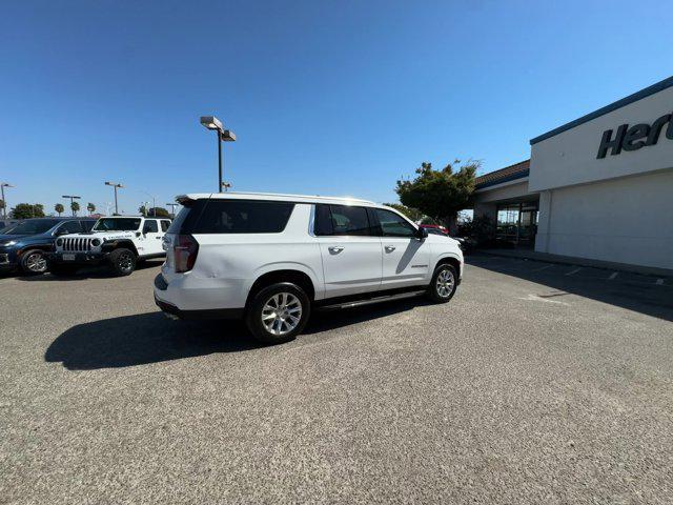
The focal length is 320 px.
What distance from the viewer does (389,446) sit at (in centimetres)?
227

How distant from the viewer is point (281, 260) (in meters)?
4.02

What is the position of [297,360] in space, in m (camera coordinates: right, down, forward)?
(-0.46, 1.25, 3.66)

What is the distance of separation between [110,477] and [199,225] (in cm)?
247

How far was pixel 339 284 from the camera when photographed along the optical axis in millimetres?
4559

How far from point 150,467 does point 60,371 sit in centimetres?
211

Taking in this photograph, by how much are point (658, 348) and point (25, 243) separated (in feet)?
46.9

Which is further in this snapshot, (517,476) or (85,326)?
(85,326)

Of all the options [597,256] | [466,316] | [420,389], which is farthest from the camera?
[597,256]

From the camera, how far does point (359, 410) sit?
2.70 metres

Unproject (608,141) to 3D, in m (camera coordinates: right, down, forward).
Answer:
(11.04, -4.51, 12.84)

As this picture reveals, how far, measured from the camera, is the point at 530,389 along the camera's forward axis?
9.98 feet

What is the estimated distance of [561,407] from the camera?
2762 mm

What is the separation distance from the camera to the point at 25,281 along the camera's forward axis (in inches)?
336

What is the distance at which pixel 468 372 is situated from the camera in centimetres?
336

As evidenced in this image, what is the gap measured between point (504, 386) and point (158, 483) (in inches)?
117

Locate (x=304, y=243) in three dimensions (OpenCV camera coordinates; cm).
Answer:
(-43, -12, 425)

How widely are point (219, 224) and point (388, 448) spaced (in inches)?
116

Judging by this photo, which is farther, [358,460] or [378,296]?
[378,296]

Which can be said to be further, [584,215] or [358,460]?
[584,215]

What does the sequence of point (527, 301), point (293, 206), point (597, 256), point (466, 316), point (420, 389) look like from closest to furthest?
point (420, 389) → point (293, 206) → point (466, 316) → point (527, 301) → point (597, 256)

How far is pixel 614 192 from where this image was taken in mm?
13070

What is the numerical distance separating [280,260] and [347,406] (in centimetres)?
195
